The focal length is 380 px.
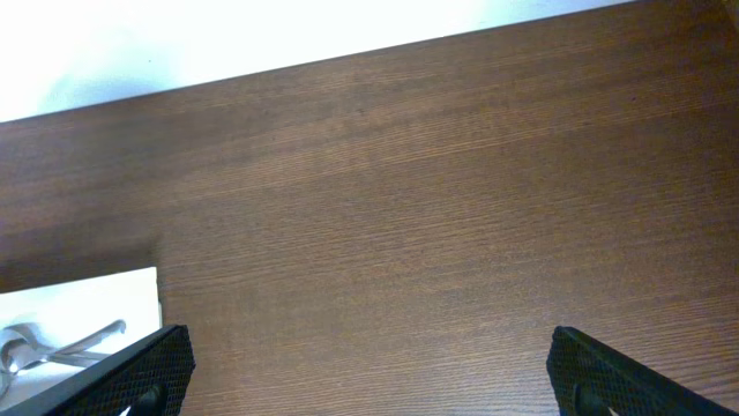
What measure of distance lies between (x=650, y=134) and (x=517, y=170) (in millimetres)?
147

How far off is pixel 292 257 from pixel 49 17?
12.43 inches

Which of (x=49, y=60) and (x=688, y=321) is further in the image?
(x=49, y=60)

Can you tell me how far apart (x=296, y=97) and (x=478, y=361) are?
1.130 ft

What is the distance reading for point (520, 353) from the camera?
13.84 inches

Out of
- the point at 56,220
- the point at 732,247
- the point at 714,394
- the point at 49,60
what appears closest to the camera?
the point at 714,394

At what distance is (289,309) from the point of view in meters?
0.380

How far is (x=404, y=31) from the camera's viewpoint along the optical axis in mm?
430

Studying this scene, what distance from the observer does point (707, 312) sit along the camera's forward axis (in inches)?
13.67

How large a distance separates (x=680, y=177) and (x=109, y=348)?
61.3cm

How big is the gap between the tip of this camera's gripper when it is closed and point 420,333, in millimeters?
288

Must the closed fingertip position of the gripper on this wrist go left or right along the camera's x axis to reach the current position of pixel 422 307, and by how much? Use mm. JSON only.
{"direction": "right", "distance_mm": 55}

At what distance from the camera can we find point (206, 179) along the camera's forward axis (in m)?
0.424

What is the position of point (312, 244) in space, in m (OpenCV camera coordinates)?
(-0.057, 0.040, 0.395)

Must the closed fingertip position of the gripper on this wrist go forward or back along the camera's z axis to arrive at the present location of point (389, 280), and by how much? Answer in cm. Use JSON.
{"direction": "forward", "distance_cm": 28.4}

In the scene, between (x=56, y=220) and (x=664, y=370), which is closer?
(x=664, y=370)

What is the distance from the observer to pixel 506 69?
42.8 cm

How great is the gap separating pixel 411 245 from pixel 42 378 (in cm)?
40.2

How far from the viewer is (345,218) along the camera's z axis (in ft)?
1.308

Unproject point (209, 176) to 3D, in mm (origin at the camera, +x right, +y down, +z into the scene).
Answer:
(-178, -34, 425)

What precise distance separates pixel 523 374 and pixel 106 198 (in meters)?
0.483

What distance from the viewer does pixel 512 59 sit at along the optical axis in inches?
16.96

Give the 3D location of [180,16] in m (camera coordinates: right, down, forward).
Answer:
(-0.180, -0.185, 0.361)

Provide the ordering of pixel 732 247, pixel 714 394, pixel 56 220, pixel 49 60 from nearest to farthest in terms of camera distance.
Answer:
1. pixel 714 394
2. pixel 732 247
3. pixel 49 60
4. pixel 56 220

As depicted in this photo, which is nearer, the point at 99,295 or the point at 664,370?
the point at 664,370

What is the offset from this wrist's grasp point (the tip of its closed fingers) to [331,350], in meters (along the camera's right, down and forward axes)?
(-0.033, 0.106, 0.271)

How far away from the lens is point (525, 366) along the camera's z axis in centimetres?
34.8
